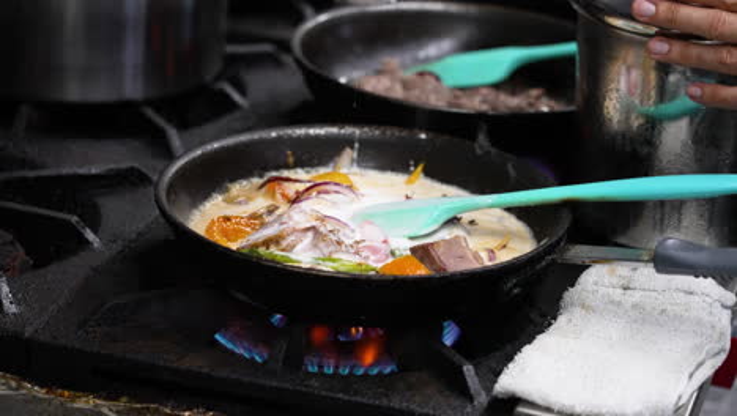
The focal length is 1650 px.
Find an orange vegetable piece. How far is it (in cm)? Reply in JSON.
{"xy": [230, 229], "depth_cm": 109.3}
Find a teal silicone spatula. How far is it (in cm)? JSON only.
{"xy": [492, 63], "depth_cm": 143.6}
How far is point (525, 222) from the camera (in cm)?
116.2
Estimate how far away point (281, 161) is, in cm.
121.0
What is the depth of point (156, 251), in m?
1.136
